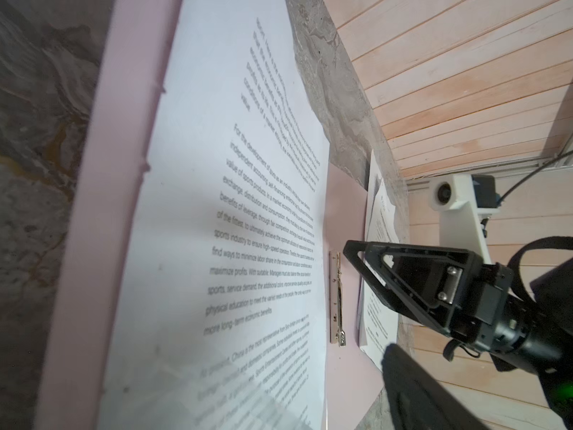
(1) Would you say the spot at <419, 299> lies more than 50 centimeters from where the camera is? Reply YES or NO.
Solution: NO
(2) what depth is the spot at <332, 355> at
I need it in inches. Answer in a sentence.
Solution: The z-distance from the camera to the spot at <332, 355> is 10.4 inches.
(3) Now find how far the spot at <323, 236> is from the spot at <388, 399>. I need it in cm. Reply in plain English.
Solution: Straight-line distance, the spot at <388, 399> to the spot at <323, 236>: 18.2 centimeters.
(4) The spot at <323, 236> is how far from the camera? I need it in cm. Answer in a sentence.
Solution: Along the camera's viewing axis, the spot at <323, 236> is 26.6 centimeters out.
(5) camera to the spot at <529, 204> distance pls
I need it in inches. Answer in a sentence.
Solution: The spot at <529, 204> has a depth from the camera of 28.6 inches.
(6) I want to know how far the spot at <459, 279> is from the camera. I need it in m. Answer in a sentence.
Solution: In this image, the depth of the spot at <459, 279> is roughly 0.196 meters.
